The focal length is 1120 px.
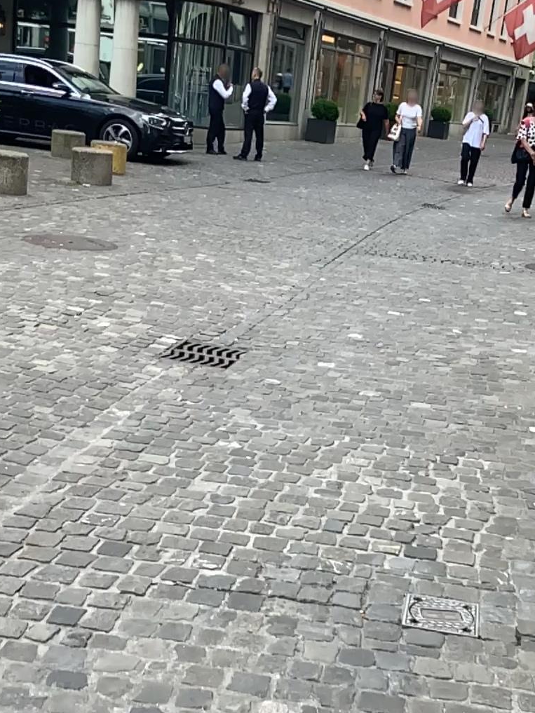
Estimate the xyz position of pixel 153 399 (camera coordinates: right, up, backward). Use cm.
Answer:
(-50, -19, -496)

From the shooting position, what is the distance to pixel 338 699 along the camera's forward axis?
8.41 ft

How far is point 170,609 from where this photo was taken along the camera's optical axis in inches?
116

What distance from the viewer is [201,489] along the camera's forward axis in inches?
154

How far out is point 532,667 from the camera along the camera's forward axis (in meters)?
2.78

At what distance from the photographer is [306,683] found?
2625 millimetres

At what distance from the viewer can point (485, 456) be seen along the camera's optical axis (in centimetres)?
454

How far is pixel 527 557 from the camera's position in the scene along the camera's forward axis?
139 inches

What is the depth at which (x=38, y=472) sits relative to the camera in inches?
153

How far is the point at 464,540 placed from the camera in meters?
3.61
